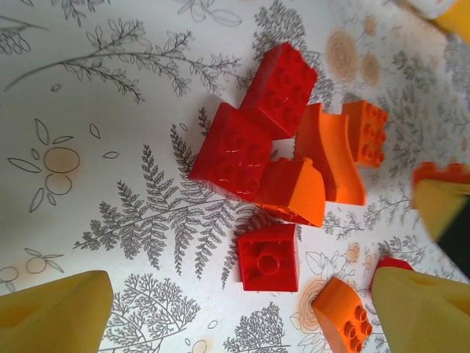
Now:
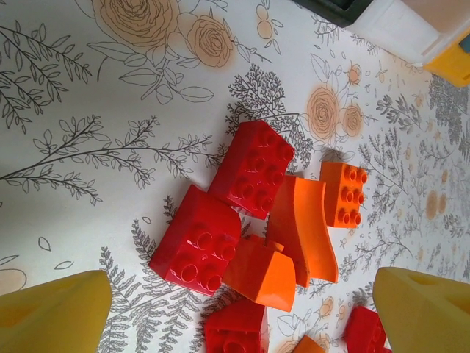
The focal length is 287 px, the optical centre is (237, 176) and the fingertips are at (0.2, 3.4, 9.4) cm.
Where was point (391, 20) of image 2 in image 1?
out of view
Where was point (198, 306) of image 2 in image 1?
[231, 223]
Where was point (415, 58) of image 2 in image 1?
[428, 6]
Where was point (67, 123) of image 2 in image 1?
[115, 23]
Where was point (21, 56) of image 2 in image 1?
out of view
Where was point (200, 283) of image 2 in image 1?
[237, 186]
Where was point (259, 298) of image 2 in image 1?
[291, 203]
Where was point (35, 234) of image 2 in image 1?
[88, 120]
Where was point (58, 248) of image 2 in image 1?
[106, 137]
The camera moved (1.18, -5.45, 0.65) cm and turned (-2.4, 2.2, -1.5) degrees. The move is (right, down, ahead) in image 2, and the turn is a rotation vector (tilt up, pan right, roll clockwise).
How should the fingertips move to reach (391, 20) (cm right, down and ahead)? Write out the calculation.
Same point in image 1: out of view, so can't triangulate
Estimated depth ≈ 19.2 cm
Right of the camera ≈ 10.5 cm
Down from the camera ≈ -10.6 cm
From the fingertips = (right, down, depth) - fingertips = (10.5, -10.6, 19.2) - (0.2, 3.4, 9.4) = (10.3, -14.0, 9.8) cm
Between the fingers? no
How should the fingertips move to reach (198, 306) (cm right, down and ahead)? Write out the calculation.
Same point in image 1: (231, 223)
Lens distortion: small
Without the rotation = (231, 223) rotated by (2.4, -2.2, 1.5) degrees = (219, 210)
Parallax in y = 210 - 306 = -96 px
Pixels from centre = 210 - 176 = 34 px
Depth = (focal length · move down - pixels from centre · move ahead) / parallax = (287 · (-5.45) - 34 · 0.65) / (-96) = (-1564.15 - 22.1) / (-96) = -1586.25 / (-96) = 16.5 cm
Right of the camera = (x - centre x) · depth / focal length = (198 - 237) · 16.5 / 287 = -2.2 cm
Down from the camera = (y - centre y) · depth / focal length = (306 - 176) · 16.5 / 287 = 7.5 cm
From the fingertips = (right, down, depth) - fingertips = (-2.2, 7.5, 16.5) - (0.2, 3.4, 9.4) = (-2.4, 4.1, 7.1) cm
Between the fingers? no
